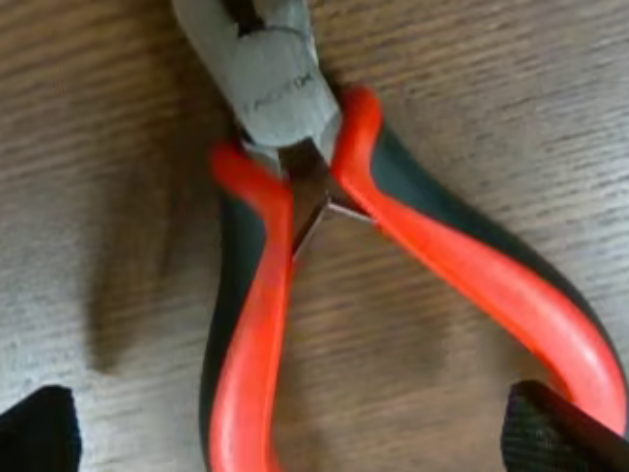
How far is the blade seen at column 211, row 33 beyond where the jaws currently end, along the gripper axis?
approximately 1 centimeter

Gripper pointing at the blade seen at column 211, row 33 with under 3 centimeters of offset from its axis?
no

